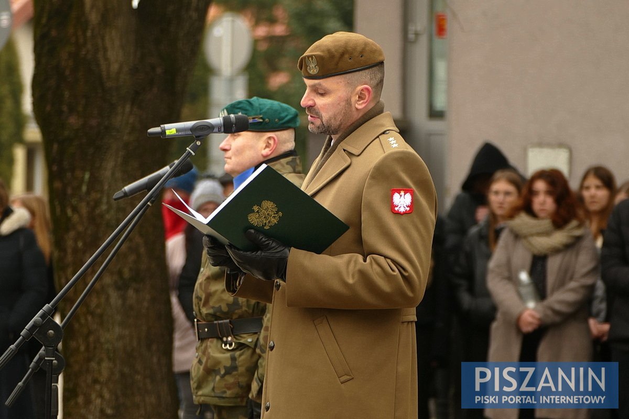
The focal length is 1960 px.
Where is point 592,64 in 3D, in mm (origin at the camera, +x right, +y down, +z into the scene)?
(2596, -1360, 18312)

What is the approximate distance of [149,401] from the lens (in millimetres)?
11633

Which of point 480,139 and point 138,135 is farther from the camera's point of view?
point 480,139

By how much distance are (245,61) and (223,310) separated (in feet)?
50.6

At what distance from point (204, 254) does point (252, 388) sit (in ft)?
3.87

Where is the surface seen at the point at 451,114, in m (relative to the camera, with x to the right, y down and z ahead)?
(1.40, -0.97, 20.02)

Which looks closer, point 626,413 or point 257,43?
point 626,413

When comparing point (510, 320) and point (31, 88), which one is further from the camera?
point (510, 320)

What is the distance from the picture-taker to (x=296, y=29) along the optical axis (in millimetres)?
49594

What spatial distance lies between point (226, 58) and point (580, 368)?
12227 millimetres

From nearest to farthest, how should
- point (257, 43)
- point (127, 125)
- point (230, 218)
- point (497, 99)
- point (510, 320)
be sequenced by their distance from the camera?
point (230, 218) → point (127, 125) → point (510, 320) → point (497, 99) → point (257, 43)

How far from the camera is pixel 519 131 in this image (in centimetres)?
1912

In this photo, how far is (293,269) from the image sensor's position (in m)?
6.54

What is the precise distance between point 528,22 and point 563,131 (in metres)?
1.15

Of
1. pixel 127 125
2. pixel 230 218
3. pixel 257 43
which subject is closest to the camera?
pixel 230 218

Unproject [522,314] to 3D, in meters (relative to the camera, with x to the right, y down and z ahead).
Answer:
(1.39, 0.71, 13.14)

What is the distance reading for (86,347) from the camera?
1127 cm

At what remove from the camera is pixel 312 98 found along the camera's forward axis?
7.12 meters

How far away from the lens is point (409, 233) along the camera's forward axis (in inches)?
261

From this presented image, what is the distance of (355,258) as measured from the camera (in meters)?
6.57

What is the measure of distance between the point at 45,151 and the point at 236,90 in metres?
12.1

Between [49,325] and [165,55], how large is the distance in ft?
13.6

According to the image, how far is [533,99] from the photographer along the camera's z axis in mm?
18953
